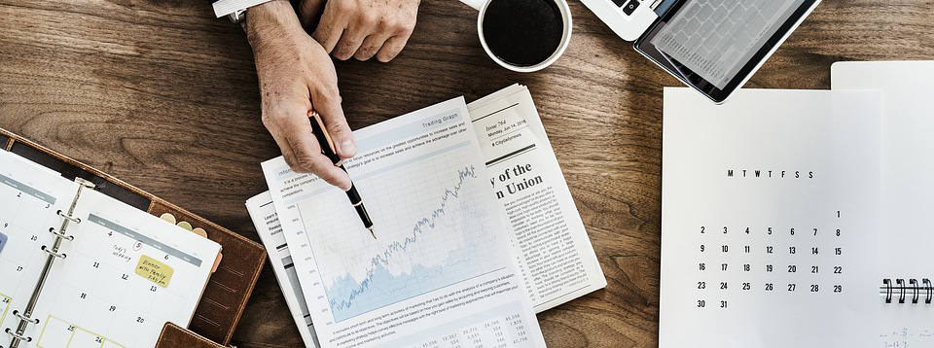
| the black and silver pen at (336, 160) overall length | 13.6 cm |
